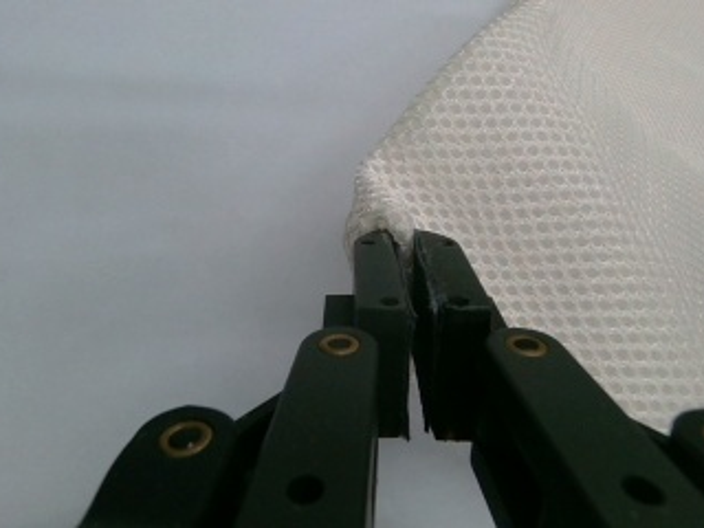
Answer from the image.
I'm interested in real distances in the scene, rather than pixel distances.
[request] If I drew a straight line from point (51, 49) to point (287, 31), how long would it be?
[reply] 3.3 inches
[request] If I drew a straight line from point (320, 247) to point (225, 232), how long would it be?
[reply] 1.2 inches
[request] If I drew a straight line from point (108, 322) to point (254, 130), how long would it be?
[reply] 3.1 inches
